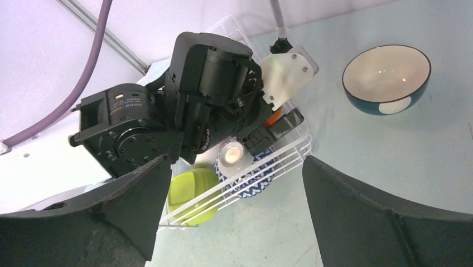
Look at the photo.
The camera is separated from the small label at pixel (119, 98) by 22cm.
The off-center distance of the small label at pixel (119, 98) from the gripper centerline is 11cm left.
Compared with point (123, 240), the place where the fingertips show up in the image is higher.
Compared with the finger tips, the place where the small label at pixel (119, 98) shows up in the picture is higher.
